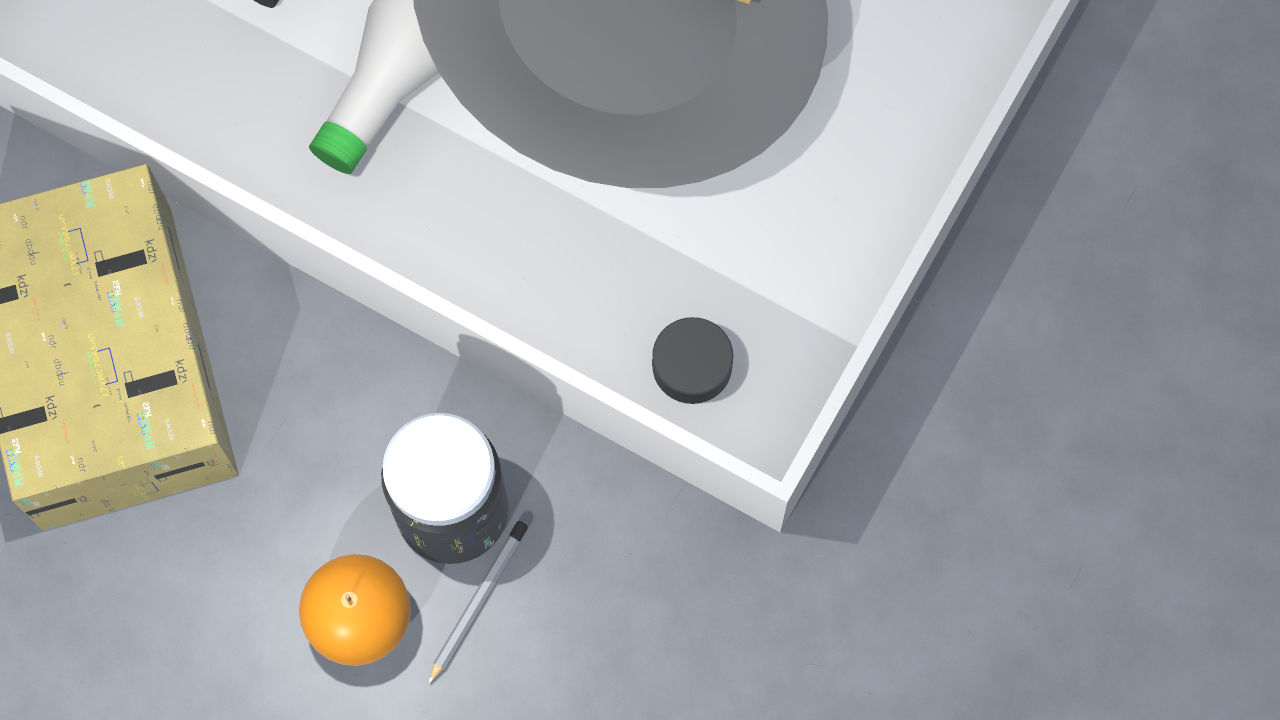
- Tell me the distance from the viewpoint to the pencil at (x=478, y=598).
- 1.43m
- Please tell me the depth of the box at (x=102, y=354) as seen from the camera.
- 1.40m
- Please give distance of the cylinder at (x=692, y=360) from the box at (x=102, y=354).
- 0.34m
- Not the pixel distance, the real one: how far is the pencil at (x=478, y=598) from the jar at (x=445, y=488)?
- 0.11m
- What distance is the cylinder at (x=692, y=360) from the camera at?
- 1.45m
